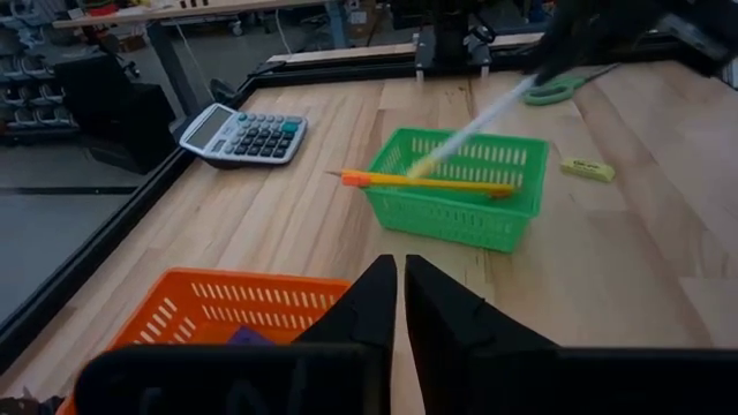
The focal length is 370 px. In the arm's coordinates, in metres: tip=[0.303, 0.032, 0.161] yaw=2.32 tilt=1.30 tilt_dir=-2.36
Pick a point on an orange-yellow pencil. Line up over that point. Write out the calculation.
Orange-yellow pencil: pixel (427, 182)
Where the gripper would land: below the picture
Offset right in the picture: about 0.026 m
Offset up in the picture: about 0.207 m
Picture right, in the arm's axes = (cos(yaw), sin(yaw)) = (cos(2.32), sin(2.32)) = (-0.681, 0.732)
Picture up, in the arm's axes = (-sin(yaw), cos(yaw)) = (-0.732, -0.681)
Move = offset right * picture right + offset up * picture up = 0.026 * (-0.681, 0.732) + 0.207 * (-0.732, -0.681) = (-0.169, -0.122) m
Goal = tip + move = (0.303, 0.032) + (-0.169, -0.122) = (0.134, -0.090) m
Distance to move = sqrt((-0.169)^2 + (-0.122)^2) = 0.208 m
Lined up already (within 0.02 m)? 0.208 >= 0.02, so no
